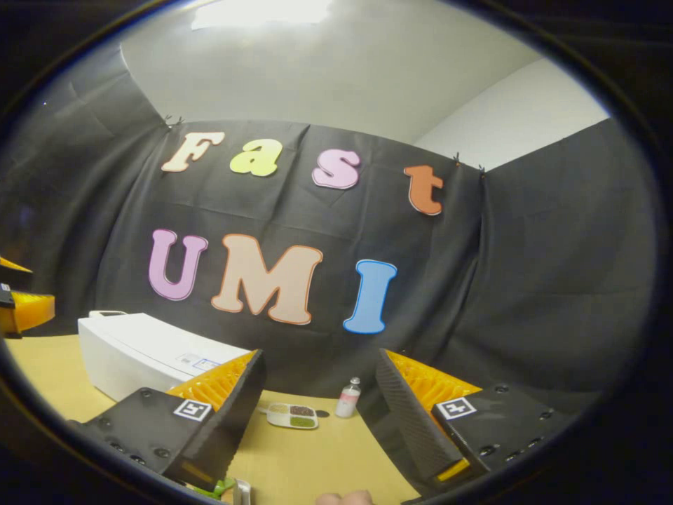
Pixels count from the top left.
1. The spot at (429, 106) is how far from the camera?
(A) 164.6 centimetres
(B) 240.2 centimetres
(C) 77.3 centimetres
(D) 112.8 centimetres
(A)
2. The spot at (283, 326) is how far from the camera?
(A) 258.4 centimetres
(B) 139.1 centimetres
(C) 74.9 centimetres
(C)
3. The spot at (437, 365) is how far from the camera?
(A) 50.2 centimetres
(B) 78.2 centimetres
(B)
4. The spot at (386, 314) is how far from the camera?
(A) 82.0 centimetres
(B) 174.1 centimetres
(A)
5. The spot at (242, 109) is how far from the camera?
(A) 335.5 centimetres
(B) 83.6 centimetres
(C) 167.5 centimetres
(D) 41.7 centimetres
(C)
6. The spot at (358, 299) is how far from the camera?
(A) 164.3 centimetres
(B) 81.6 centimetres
(B)
